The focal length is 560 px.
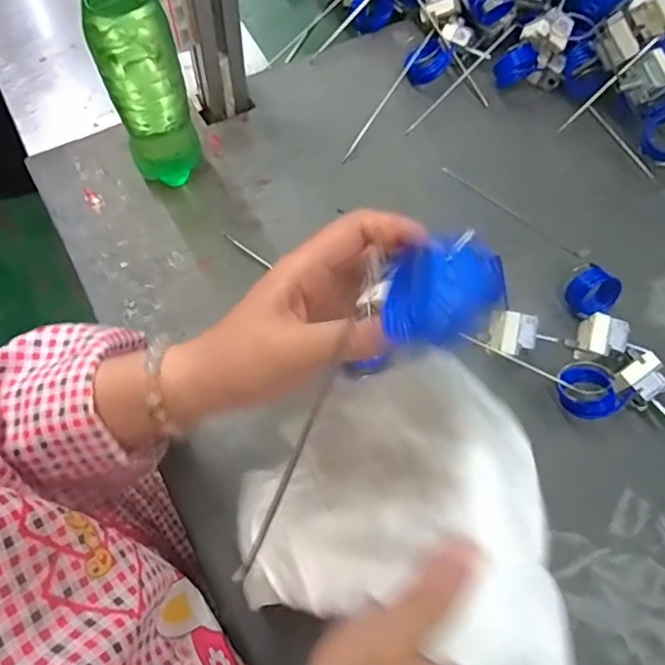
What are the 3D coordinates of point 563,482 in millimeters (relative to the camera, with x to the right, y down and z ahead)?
(184, 119, 448)

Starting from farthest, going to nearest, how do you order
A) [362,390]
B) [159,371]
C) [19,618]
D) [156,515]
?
[156,515] → [362,390] → [159,371] → [19,618]

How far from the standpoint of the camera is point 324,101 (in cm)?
57.8

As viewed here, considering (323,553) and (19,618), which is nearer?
(19,618)

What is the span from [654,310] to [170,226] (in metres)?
0.447

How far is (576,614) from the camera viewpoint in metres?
0.407

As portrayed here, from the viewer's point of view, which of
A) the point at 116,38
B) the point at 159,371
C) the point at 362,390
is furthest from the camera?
the point at 116,38

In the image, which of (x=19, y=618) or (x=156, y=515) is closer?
(x=19, y=618)

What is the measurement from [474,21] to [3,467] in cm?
58.3

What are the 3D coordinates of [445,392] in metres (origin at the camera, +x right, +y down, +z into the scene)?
(0.056, 0.030, 0.280)

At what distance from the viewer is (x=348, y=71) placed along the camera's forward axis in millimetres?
590

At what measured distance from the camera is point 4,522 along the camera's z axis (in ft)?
0.712

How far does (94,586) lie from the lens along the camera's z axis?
0.244 metres

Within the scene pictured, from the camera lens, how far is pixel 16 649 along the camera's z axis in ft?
0.681

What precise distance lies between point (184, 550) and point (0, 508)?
31.3 centimetres

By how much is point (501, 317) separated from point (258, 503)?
25.4 cm

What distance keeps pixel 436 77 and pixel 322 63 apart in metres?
0.121

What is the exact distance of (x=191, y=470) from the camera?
440mm

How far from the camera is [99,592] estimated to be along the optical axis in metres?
0.244

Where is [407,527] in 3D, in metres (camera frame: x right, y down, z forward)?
(0.035, 0.091, 0.259)

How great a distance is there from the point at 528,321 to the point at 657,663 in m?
0.262

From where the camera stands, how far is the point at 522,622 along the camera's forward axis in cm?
21.8

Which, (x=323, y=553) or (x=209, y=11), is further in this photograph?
(x=209, y=11)
